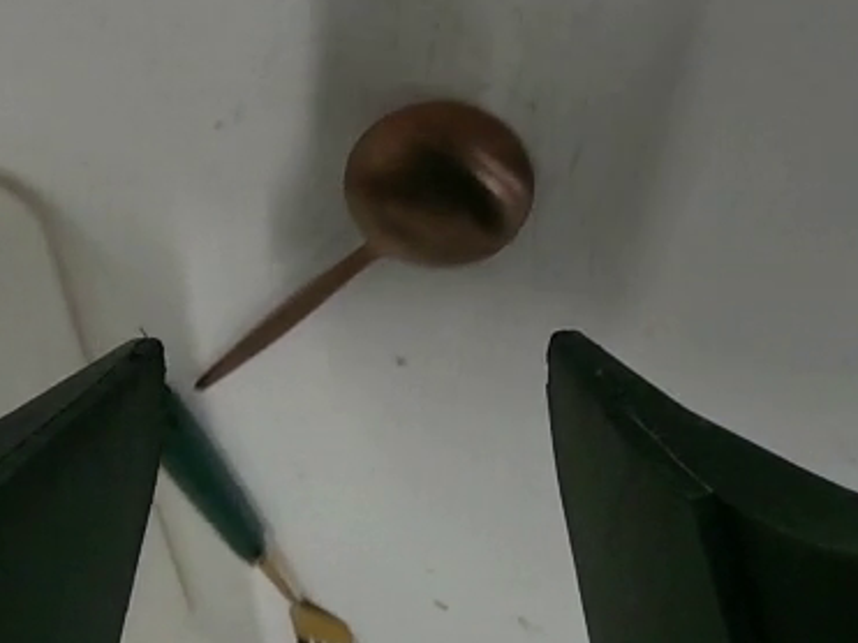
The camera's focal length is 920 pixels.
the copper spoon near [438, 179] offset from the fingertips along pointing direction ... 0.7 in
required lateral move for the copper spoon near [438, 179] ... Right
